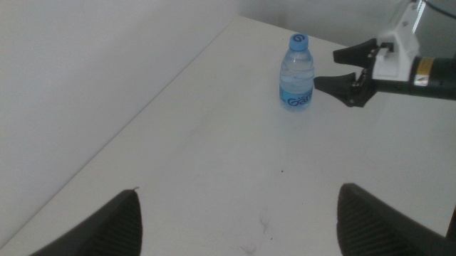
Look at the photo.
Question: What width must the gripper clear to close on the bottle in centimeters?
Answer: 6.0cm

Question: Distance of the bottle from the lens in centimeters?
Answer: 58.0cm

